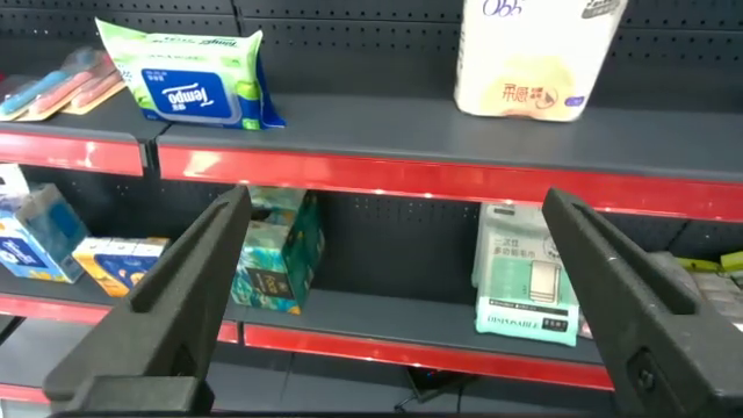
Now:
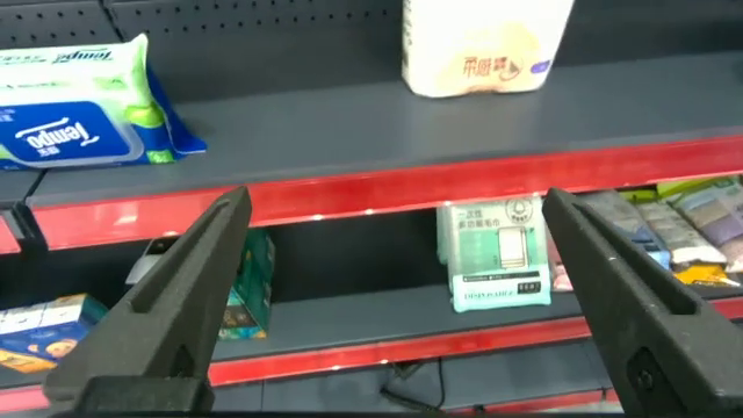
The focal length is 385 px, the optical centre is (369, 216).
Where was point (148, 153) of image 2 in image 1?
[243, 120]
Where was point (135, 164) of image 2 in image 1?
[232, 127]
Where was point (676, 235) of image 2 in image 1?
[731, 308]
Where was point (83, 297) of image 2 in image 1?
[165, 241]
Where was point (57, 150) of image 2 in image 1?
[184, 107]
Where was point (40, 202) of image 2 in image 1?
[165, 141]
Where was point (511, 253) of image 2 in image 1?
[542, 287]
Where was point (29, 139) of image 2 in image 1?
[169, 96]
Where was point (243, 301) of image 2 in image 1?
[287, 271]
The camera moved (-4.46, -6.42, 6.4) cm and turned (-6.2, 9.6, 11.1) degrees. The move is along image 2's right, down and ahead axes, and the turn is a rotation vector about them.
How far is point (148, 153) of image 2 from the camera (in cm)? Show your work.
Match in image 1: (243, 120)
Lens distortion: small
Corrected for the turn = (243, 120) rotated by (6.2, -9.6, -11.1) degrees = (139, 101)
Disparity in y = 101 - 153 = -52 px
Pixels from centre = 101 - 216 = -115 px
Depth = (focal length × move down - pixels from centre × move ahead) / disparity = (385 × (-6.42) - (-115) × 6.4) / (-52) = (-2471.7 - (-736)) / (-52) = -1735.7 / (-52) = 33.4 cm
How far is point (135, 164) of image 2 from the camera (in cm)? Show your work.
Match in image 1: (232, 127)
Lens distortion: small
Corrected for the turn = (232, 127) rotated by (6.2, -9.6, -11.1) degrees = (128, 111)
Disparity in y = 111 - 164 = -53 px
Pixels from centre = 111 - 216 = -105 px
Depth = (focal length × move down - pixels from centre × move ahead) / disparity = (385 × (-6.42) - (-105) × 6.4) / (-53) = (-2471.7 - (-672)) / (-53) = -1799.7 / (-53) = 34.0 cm
